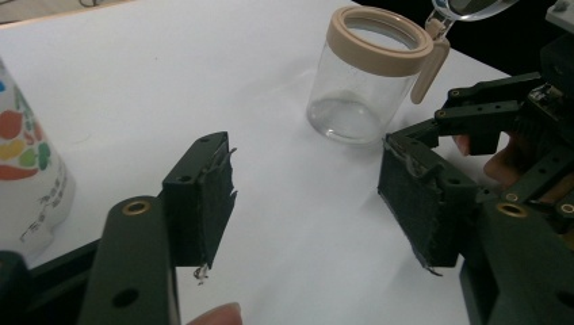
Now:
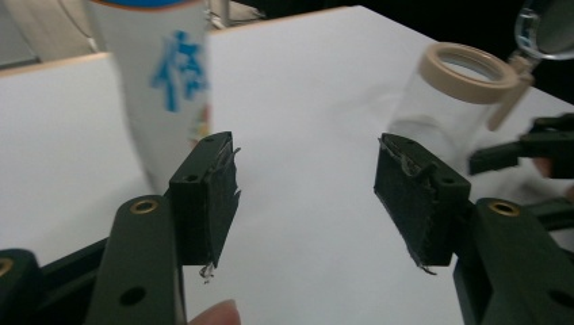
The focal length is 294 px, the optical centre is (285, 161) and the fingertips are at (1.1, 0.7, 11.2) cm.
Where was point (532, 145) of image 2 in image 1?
[450, 122]
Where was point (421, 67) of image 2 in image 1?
[331, 38]
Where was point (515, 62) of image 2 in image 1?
[430, 26]
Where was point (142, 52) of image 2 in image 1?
out of view
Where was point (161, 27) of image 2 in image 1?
out of view
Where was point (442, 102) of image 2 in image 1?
[359, 76]
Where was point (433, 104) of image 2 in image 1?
[352, 79]
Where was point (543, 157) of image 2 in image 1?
[462, 134]
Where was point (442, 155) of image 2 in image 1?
[368, 133]
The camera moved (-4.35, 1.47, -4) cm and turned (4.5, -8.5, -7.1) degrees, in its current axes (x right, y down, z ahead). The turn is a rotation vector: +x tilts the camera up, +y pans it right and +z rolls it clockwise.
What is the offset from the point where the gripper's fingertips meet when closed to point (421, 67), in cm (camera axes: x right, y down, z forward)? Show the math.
Match in image 1: (331, 38)
Lens distortion: small
With the camera's turn undone = (331, 38) rotated by (-4.5, 8.5, 7.1) degrees = (389, 69)
Parallax in x = 389 - 421 = -32 px
Pixels from centre = 389 - 285 = 104 px
Depth = (focal length · move right - pixels from centre · move ahead) / parallax = (294 · (-4.35) - 104 · (-4)) / (-32) = (-1278.9 - (-416)) / (-32) = -862.9 / (-32) = 27.0 cm
Right of the camera ≈ 12.6 cm
Down from the camera ≈ -8.8 cm
From the fingertips = (right, down, depth) - fingertips = (12.6, -8.8, 27.0) - (1.1, 0.7, 11.2) = (11.5, -9.5, 15.8) cm
Between the fingers? no
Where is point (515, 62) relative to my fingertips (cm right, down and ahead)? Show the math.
Match in image 1: (430, 26)
Lens distortion: small
With the camera's turn undone = (430, 26) rotated by (-4.5, 8.5, 7.1) degrees = (499, 65)
Parallax in x = 499 - 515 = -16 px
Pixels from centre = 499 - 285 = 214 px
Depth = (focal length · move right - pixels from centre · move ahead) / parallax = (294 · (-4.35) - 214 · (-4)) / (-16) = (-1278.9 - (-856)) / (-16) = -422.9 / (-16) = 26.4 cm
Right of the camera ≈ 20.9 cm
Down from the camera ≈ -9.0 cm
From the fingertips = (right, down, depth) - fingertips = (20.9, -9.0, 26.4) - (1.1, 0.7, 11.2) = (19.8, -9.7, 15.2) cm
Between the fingers? no
